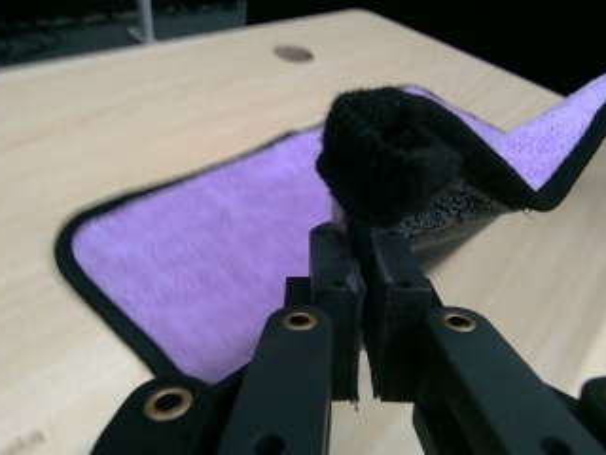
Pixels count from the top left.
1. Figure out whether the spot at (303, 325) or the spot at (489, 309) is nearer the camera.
spot at (303, 325)
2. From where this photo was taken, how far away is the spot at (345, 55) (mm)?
508
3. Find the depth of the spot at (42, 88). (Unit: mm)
353
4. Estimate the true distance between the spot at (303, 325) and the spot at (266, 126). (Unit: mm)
310
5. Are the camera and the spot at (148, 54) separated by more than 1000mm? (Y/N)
N
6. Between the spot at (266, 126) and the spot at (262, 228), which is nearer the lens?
spot at (262, 228)
